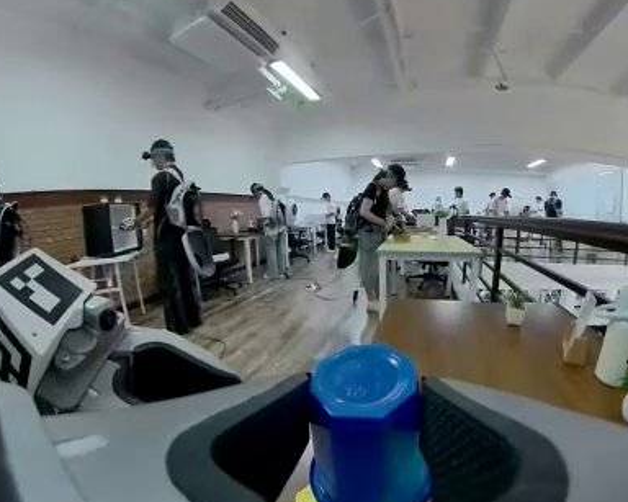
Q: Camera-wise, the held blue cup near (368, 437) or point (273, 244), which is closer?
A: The held blue cup near (368, 437), it seems.
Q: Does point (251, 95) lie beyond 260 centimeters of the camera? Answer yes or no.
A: Yes
